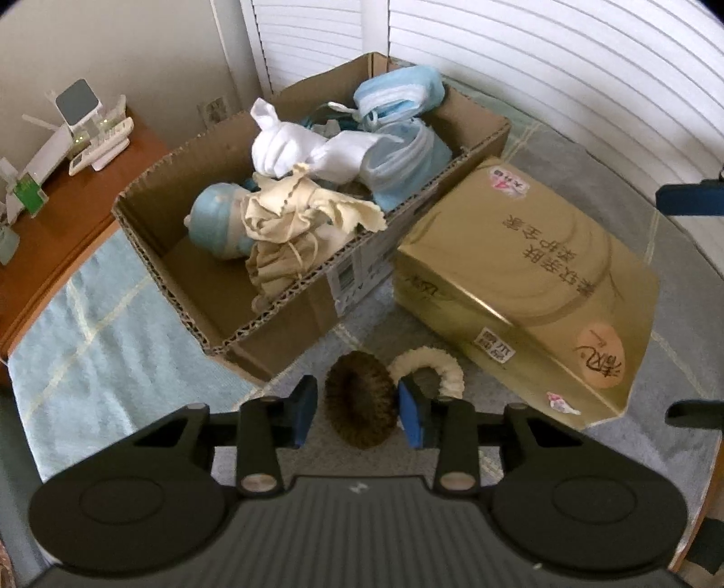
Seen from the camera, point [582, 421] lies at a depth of 13.3 centimeters.
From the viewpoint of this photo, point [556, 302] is 13.0 centimeters away.
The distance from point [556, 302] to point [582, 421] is 6.4 centimeters.
